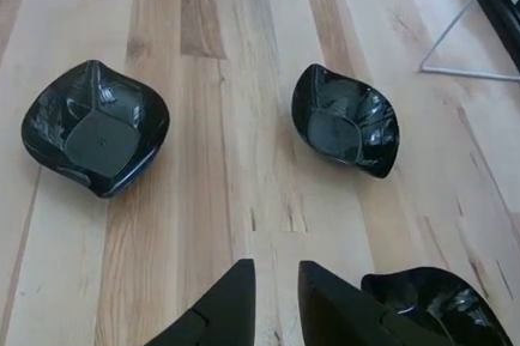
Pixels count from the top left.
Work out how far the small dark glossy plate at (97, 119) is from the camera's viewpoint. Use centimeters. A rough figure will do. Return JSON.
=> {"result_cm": 26}
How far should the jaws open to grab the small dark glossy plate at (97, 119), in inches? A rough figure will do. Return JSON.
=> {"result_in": 3}
